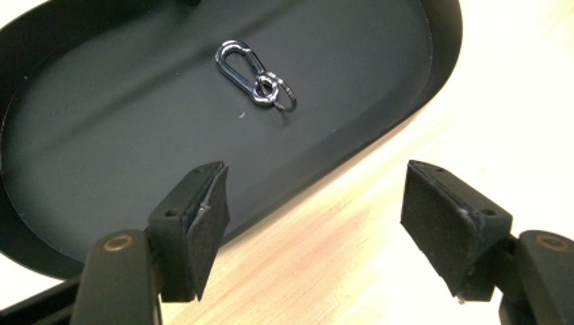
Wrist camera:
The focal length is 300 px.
Q: Determine the physical width of the silver carabiner clip. Roughly is fine. Reply in plain English.
A: I'd put it at 0.02 m.
Q: Depth of the black oval tray from the viewer? Roughly is fine. Reply in plain English.
A: Depth: 0.18 m.
Q: What's the depth to the silver carabiner clip? Roughly is fine. Reply in plain English.
A: I'd say 0.19 m.
Q: How far does the silver carabiner clip extend at its longest? Roughly is fine. Reply in plain English.
A: Somewhere around 0.06 m.
